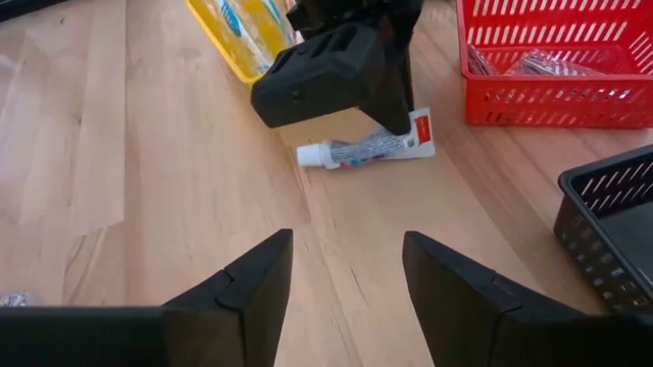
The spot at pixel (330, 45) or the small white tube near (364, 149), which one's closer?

The spot at pixel (330, 45) is closer to the camera.

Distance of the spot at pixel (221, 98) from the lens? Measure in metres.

0.316 metres or so.

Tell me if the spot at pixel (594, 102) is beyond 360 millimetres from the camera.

No

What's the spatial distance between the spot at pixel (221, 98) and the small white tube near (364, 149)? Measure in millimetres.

Roughly 162 millimetres in a straight line.

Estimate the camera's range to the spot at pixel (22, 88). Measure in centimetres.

It's 37.8 centimetres away.

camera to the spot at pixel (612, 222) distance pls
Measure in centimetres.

Approximately 19.9 centimetres.

